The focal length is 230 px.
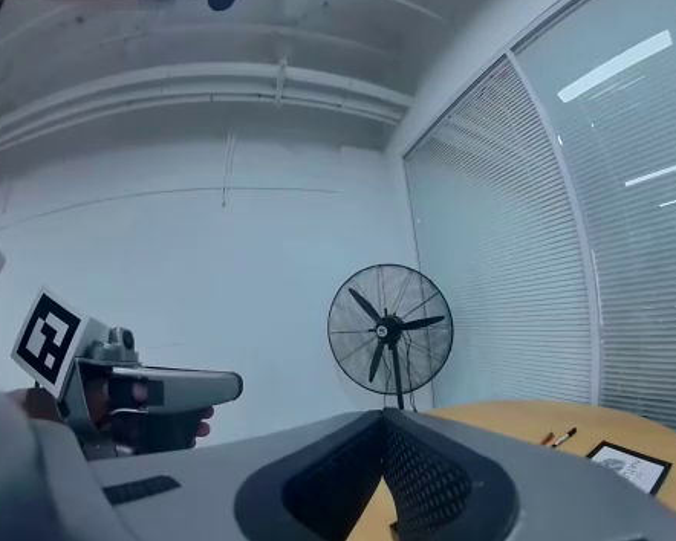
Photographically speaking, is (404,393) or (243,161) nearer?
(404,393)

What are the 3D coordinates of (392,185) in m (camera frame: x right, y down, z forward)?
(0.448, -0.741, 1.920)

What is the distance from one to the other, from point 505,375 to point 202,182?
2.284 metres

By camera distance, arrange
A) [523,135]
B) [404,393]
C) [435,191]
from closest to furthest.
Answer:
1. [523,135]
2. [404,393]
3. [435,191]

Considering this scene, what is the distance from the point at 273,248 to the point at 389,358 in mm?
1069

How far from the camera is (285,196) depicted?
67.87 inches

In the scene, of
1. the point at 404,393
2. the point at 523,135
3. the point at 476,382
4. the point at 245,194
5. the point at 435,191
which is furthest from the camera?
the point at 245,194

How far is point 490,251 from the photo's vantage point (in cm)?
100.7

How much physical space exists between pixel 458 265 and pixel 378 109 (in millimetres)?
1405

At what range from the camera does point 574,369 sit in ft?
1.817

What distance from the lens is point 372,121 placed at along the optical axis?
2.095 m

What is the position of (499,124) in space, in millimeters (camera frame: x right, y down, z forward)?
(769, -770, 901)

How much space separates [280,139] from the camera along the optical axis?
72.03 inches

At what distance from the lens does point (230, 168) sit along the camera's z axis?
1684mm

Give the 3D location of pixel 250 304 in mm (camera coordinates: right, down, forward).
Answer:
(-583, 217, 1509)

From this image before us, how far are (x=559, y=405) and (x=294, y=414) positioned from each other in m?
1.497

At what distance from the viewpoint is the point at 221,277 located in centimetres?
150.9

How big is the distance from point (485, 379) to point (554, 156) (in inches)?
44.94

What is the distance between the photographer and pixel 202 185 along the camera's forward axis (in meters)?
1.614

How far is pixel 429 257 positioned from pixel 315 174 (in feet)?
3.569

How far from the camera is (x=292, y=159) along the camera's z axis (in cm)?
180.9

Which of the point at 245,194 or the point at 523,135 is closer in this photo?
the point at 523,135

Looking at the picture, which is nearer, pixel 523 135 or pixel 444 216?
pixel 523 135
